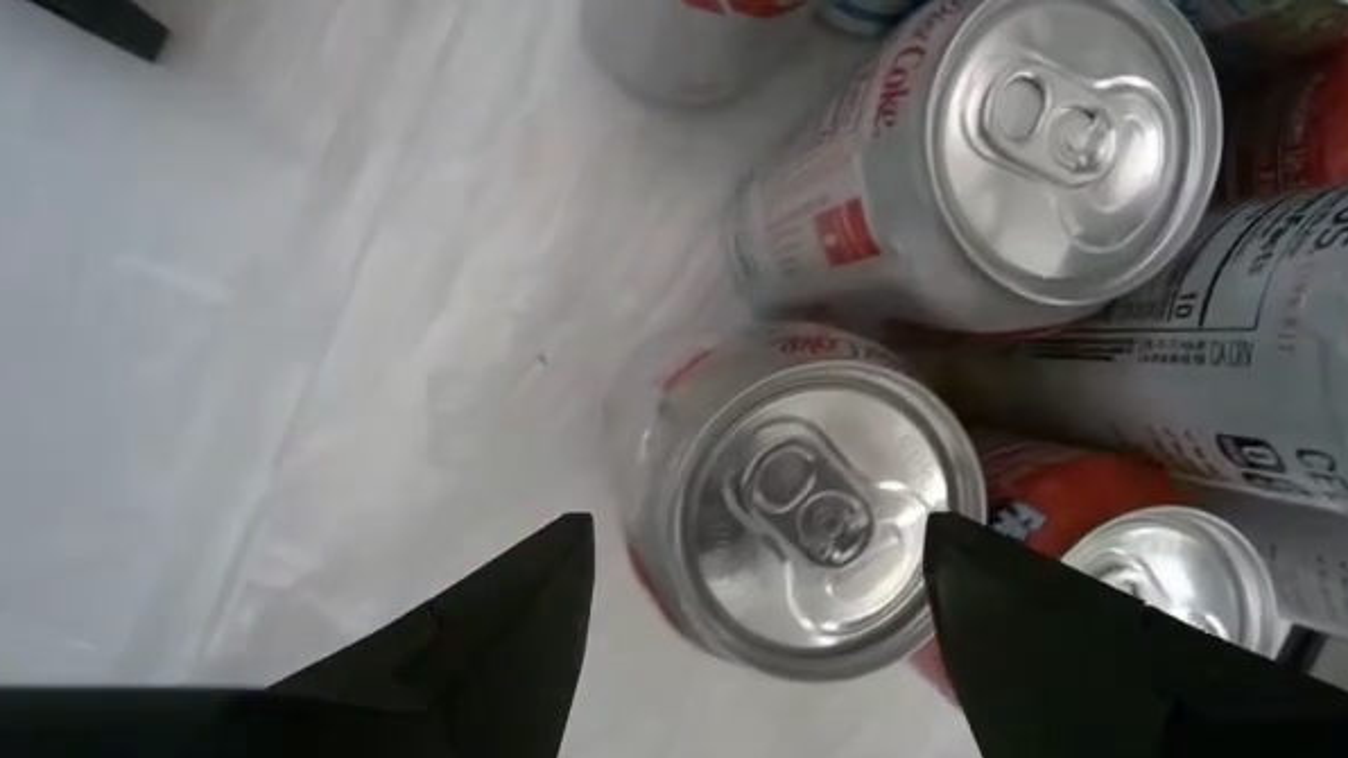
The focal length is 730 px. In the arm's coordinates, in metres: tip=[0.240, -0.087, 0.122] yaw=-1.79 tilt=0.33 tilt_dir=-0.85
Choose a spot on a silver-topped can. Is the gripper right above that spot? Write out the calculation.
Silver-topped can: at (806, 510)
Going straight down, the gripper lands at: (747, 536)
Offset right in the picture ≈ 0.009 m
Offset up in the picture ≈ 0.004 m
Picture right, in the arm's axes = (cos(yaw), sin(yaw)) = (cos(-1.79), sin(-1.79)) = (-0.217, -0.976)
Picture up, in the arm's axes = (-sin(yaw), cos(yaw)) = (0.976, -0.217)
Move = offset right × picture right + offset up × picture up = 0.009 × (-0.217, -0.976) + 0.004 × (0.976, -0.217) = (0.002, -0.010) m
New position = tip + move = (0.240, -0.087) + (0.002, -0.010) = (0.242, -0.097) m
Length of the move = √(0.002² + (-0.010)²) = 0.010 m
Lined up (within 0.02 m)? 0.010 < 0.02, so yes
